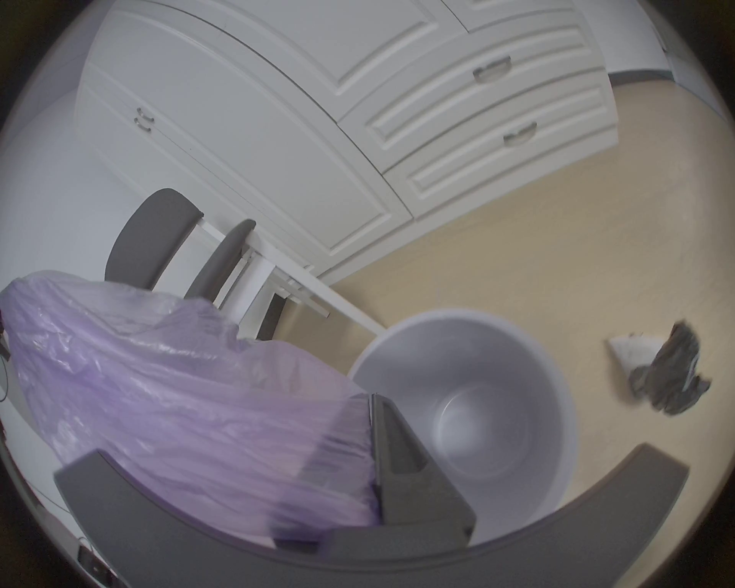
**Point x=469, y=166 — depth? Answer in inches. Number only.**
18

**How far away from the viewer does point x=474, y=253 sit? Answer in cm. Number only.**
49

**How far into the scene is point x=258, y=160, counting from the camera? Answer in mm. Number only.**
480

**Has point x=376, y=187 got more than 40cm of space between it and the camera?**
Yes.

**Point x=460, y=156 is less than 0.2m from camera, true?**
No.

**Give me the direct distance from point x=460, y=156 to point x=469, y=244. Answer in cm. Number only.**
25

